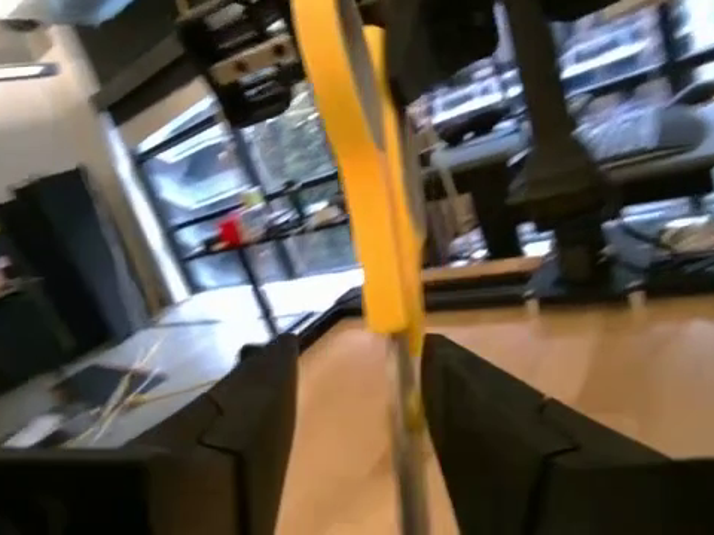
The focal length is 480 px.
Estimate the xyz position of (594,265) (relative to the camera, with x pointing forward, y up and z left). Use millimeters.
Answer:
(576, 2, -271)

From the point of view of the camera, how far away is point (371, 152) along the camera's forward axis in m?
0.116

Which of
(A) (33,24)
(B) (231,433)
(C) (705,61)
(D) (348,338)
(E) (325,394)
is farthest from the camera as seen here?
(A) (33,24)

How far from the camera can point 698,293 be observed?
51.6 centimetres

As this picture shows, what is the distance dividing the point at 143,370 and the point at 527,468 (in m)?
3.854

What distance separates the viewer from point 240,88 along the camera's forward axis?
0.228 metres

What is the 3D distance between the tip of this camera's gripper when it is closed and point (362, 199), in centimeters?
3.7

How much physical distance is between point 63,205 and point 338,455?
14.320 feet

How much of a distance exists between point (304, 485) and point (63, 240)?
4.328 meters

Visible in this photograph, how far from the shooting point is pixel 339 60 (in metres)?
0.108

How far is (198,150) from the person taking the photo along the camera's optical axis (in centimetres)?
419.9

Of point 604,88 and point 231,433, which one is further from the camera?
point 604,88

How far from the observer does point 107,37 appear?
383.8 cm

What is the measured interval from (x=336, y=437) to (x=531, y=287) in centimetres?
30.6

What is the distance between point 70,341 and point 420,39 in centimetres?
476.4

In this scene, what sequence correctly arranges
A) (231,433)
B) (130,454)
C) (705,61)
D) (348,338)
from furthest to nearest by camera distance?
(705,61) > (348,338) > (231,433) > (130,454)

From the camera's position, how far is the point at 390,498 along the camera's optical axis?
0.375 meters

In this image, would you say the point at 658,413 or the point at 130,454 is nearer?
the point at 130,454

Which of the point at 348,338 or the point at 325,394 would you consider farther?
the point at 348,338

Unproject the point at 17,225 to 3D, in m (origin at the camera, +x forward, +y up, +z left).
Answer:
(3.769, 0.355, 2.836)

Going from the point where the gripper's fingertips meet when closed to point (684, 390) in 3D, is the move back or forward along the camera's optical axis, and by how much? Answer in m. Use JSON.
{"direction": "forward", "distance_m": 0.284}

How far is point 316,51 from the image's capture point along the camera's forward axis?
109 mm

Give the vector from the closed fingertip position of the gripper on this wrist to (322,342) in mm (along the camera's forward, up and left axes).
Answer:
(613, -93, 55)

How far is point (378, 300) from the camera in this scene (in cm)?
11.6

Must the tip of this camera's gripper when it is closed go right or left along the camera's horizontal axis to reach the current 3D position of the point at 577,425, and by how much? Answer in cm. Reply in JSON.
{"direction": "right", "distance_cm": 2.9}

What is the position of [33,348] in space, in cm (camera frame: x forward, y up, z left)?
(321.2, -57.6, 229.8)

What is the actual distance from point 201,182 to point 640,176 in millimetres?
4049
